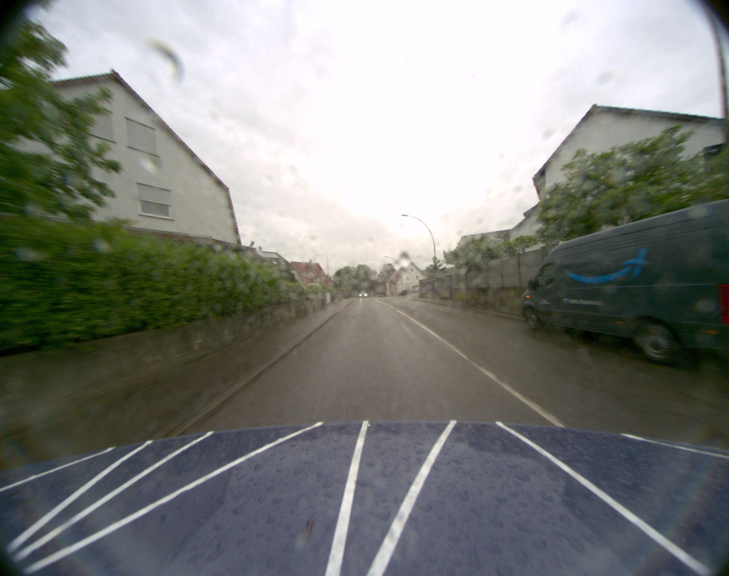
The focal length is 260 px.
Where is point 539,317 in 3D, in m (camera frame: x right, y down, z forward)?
(5.32, 0.90, 7.80)

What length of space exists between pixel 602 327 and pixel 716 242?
2.44m

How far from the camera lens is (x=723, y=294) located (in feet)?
11.7

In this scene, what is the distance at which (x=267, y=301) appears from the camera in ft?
31.1

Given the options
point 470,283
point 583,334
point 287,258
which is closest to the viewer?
point 583,334

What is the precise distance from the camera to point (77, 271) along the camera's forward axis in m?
3.36

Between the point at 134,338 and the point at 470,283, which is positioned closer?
the point at 134,338

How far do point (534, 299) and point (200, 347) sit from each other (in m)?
9.28

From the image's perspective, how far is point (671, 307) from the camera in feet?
13.8

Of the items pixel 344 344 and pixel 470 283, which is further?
pixel 470 283

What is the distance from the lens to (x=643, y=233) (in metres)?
4.72

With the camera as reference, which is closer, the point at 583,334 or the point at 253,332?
the point at 583,334

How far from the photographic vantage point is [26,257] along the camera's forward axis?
9.60 feet

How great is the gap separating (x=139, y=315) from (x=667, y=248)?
891 cm

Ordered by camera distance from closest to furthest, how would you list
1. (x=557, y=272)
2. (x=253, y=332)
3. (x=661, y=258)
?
1. (x=661, y=258)
2. (x=557, y=272)
3. (x=253, y=332)

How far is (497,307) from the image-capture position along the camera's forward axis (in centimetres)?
1589

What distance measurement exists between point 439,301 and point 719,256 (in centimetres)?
2240

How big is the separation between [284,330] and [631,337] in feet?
33.3

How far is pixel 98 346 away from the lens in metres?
3.99

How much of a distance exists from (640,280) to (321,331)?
9153mm

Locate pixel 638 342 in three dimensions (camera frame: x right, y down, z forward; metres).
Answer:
(5.20, 1.04, 4.86)

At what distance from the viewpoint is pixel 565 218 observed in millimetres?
10310

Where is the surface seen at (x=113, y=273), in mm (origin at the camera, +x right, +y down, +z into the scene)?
(-3694, -212, 3858)
